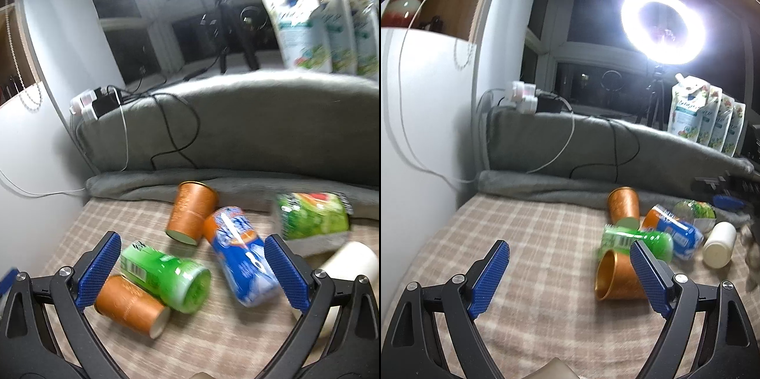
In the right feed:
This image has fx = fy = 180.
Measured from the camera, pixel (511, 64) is 49.9 cm away.
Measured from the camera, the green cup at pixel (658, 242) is 24.3 cm away.
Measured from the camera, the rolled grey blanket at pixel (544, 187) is 40.7 cm away.
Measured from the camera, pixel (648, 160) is 39.7 cm away.
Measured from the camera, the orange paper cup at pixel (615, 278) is 18.2 cm away.
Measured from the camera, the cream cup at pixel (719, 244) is 23.9 cm away.
